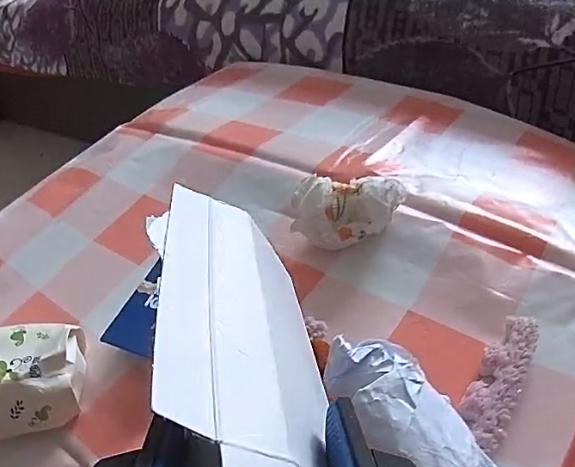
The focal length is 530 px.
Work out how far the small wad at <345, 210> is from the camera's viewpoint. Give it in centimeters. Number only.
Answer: 31.3
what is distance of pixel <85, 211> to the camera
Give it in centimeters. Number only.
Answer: 40.8
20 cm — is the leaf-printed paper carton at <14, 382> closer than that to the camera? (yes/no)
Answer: no
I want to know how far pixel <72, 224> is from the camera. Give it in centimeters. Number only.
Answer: 39.9
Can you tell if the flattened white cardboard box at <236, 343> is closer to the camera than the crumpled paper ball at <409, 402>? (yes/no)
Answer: yes
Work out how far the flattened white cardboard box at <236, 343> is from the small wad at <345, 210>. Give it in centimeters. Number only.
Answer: 20.4
